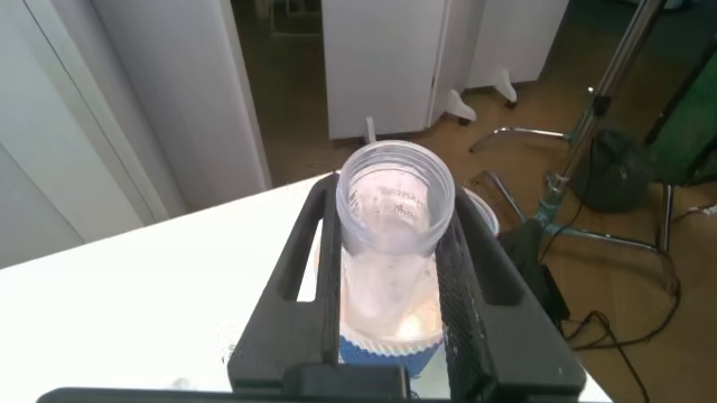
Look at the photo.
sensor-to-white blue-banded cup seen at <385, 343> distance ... 146 millimeters
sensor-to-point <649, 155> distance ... 1104 millimeters
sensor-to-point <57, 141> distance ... 651 millimeters
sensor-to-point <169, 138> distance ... 988 millimeters
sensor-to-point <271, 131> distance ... 1558 millimeters
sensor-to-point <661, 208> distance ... 1220 millimeters
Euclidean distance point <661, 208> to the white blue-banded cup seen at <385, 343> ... 1485 millimeters
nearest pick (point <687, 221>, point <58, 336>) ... point <58, 336>
